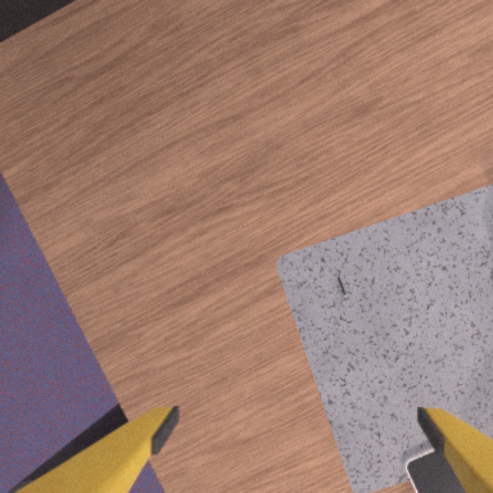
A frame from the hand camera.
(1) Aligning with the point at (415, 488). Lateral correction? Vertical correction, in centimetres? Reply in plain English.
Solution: 12.3 cm to the right and 21.0 cm down, then it's aligned.
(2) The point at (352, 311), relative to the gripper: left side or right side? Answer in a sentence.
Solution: It's right for the point at (352, 311).
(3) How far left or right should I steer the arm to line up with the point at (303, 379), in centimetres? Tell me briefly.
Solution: Just about 0.4 cm to the right.
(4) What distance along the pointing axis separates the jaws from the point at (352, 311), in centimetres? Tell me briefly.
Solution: About 30.1 cm along the axis.
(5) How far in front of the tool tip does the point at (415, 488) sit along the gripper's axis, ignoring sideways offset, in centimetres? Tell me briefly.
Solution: 28.4 cm forward.
